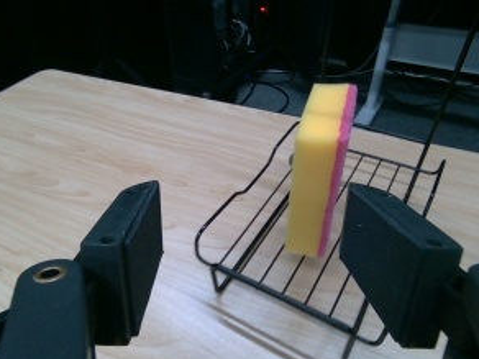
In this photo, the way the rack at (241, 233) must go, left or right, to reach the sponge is right.
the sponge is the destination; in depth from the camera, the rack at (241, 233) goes closer
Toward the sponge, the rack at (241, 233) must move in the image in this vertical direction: up.
